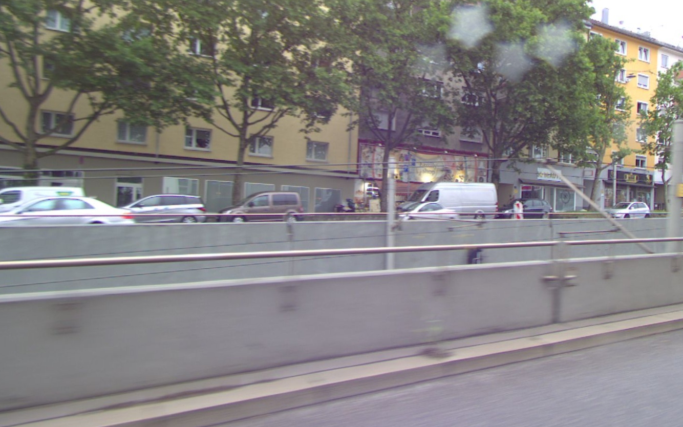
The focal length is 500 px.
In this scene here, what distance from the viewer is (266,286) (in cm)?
1364

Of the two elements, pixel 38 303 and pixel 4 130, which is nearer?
pixel 38 303

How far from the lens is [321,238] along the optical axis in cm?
1416

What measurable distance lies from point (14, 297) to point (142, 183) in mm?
21652

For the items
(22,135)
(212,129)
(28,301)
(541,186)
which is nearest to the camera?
(28,301)

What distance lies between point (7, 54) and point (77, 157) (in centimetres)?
783

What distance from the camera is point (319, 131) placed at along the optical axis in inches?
1426

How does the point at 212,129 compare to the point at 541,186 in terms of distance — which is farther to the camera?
the point at 541,186

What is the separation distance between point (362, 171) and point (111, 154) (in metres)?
16.3

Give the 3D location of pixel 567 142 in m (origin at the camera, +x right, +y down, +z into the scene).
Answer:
(18.18, -5.54, 38.75)

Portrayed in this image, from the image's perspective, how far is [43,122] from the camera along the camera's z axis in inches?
1195

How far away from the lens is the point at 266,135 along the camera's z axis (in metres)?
35.5

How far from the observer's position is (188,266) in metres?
12.8

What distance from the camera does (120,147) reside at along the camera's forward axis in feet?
103

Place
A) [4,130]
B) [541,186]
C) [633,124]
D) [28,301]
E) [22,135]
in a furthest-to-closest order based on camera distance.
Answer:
[633,124], [541,186], [4,130], [22,135], [28,301]

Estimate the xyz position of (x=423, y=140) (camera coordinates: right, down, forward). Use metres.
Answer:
(6.63, -5.68, 39.85)

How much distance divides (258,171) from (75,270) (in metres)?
23.3

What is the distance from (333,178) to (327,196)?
133cm

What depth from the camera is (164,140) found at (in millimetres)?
32352

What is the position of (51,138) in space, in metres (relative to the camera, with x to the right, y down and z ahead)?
(-16.14, -4.07, 30.15)

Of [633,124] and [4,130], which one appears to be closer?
[4,130]

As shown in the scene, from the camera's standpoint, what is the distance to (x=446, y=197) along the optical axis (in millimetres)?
30182

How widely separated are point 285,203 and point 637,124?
3735 centimetres
